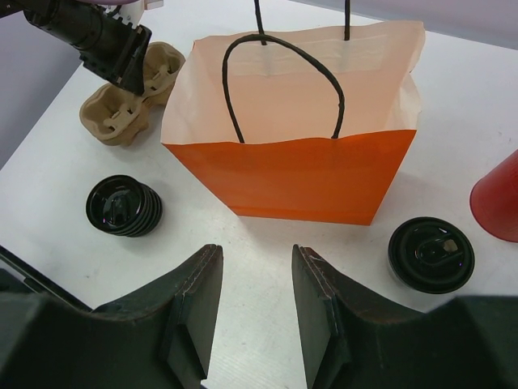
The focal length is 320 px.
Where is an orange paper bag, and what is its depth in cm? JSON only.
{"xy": [313, 160], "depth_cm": 27.5}
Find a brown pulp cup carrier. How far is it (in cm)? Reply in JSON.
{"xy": [114, 115], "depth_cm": 60.4}
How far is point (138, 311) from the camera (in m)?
0.064
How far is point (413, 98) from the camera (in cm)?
25.2
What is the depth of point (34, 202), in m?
0.604
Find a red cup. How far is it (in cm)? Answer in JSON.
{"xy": [494, 202], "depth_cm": 40.3}
